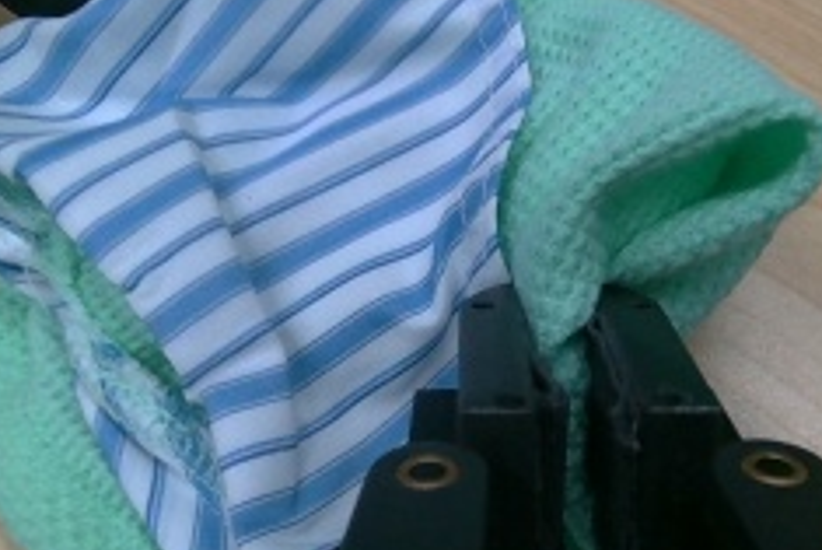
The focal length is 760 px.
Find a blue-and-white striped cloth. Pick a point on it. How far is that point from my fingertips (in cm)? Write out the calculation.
Where the fingertips would meet: pixel (548, 338), depth ~ 11.2 cm
Blue-and-white striped cloth: pixel (250, 124), depth ~ 11.6 cm
Forward = object depth - fingertip depth = 11.6 - 11.2 = 0.4 cm
Right of the fingertips ~ -4.5 cm
Down from the fingertips ~ -3.2 cm
Straight-line distance = sqrt(forward**2 + right**2 + down**2) = sqrt(0.4**2 + (-4.5)**2 + (-3.2)**2) = 5.5 cm
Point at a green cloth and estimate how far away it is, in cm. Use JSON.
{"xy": [673, 145], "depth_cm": 8.8}
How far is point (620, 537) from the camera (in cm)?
7.5
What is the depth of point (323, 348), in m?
0.097
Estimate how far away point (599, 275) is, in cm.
9.2
